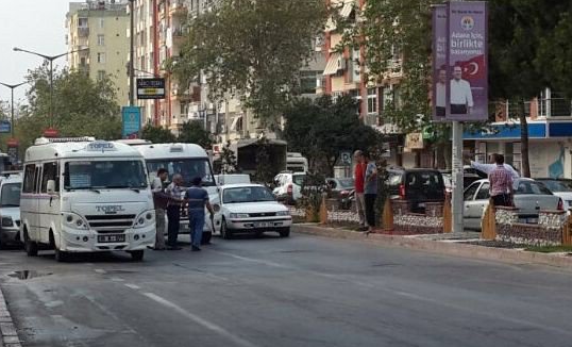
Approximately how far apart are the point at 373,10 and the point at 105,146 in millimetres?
24808

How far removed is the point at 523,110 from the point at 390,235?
69.0 feet

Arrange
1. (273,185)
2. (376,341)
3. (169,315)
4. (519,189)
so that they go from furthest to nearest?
(273,185) > (519,189) > (169,315) > (376,341)

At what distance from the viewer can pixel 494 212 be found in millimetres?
28129

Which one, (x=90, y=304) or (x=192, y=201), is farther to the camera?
(x=192, y=201)

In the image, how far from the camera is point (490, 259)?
25.2 metres

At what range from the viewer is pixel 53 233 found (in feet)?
87.6

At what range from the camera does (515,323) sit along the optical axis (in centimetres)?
1440

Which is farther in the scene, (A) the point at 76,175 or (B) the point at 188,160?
(B) the point at 188,160

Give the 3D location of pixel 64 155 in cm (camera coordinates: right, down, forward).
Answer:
(-445, -35, 2677)

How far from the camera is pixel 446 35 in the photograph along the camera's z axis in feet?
97.2

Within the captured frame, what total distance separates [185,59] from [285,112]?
618 centimetres

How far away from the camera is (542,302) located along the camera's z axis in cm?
1662

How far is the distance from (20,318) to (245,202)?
20336 millimetres

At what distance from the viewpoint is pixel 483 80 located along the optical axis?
29883 mm

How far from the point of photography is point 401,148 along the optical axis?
75981mm

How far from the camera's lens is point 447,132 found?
52382 mm

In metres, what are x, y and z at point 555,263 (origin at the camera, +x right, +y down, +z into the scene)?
(4.65, 1.55, 23.12)

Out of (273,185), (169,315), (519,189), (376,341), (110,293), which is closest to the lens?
(376,341)

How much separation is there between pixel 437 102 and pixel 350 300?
1390 cm

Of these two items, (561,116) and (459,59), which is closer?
(459,59)

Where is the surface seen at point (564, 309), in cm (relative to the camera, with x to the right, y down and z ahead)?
(328, 160, 1581)

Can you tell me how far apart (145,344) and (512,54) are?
32.4 m
